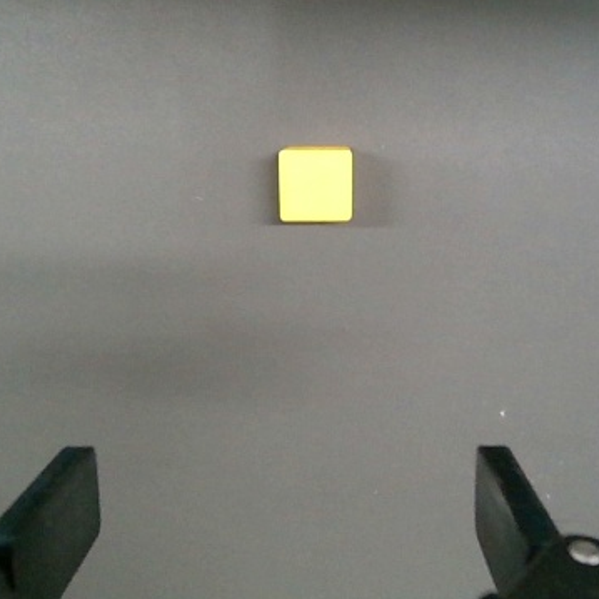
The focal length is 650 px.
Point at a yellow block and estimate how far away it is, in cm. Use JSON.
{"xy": [314, 172], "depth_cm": 44.9}
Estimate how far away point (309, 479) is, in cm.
54.4
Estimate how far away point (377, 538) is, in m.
0.55
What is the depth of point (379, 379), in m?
0.53
